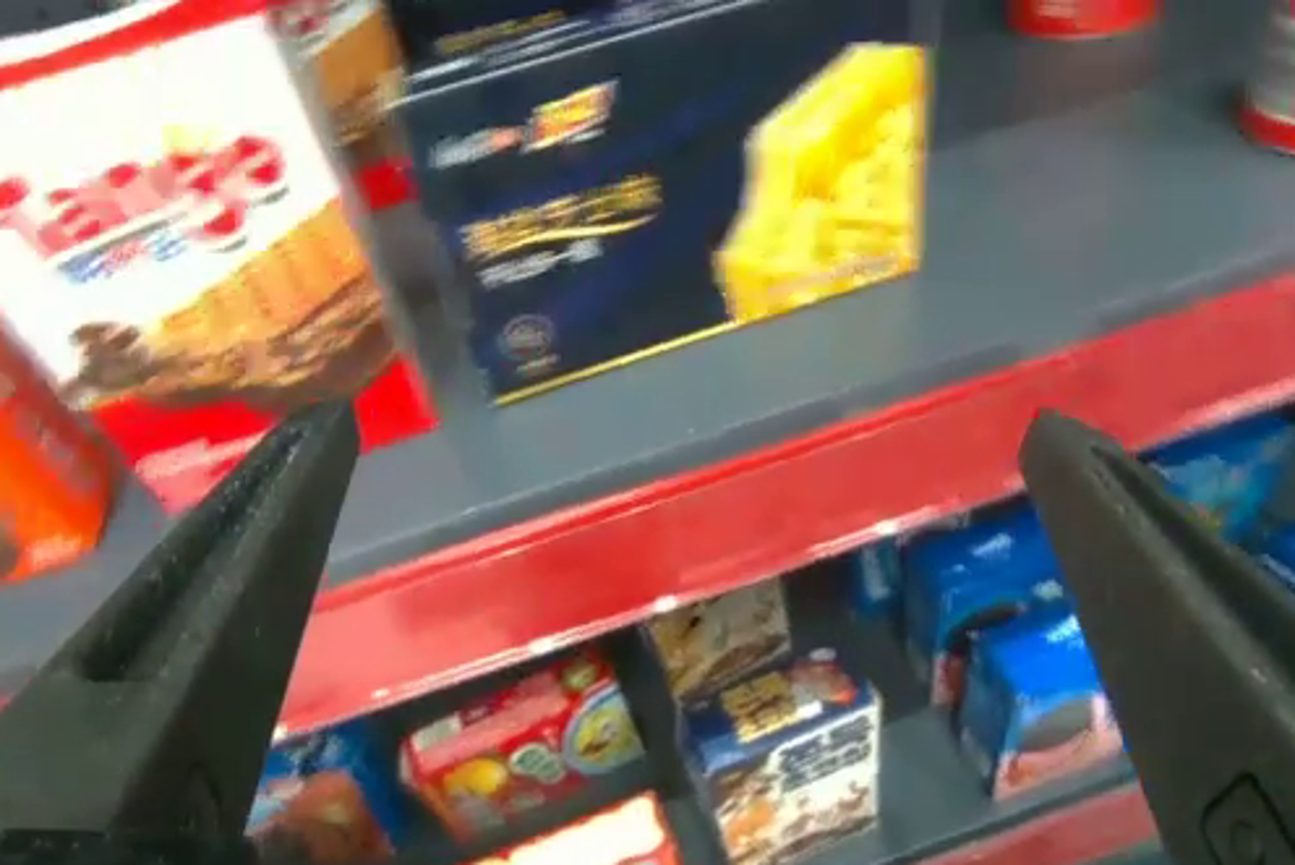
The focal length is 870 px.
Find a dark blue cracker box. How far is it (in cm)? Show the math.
Position in the image: (664, 152)
Opposite edges: (443, 240), (925, 86)
Apparent size = √((925 − 443)² + (240 − 86)²) = 506 px
True size ≈ 15.7 cm
Depth = focal length × true size ÷ apparent size = 870 × 15.7 ÷ 506 = 27.0 cm
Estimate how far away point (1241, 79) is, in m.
0.38
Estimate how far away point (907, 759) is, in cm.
59.4
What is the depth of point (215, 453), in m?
0.28
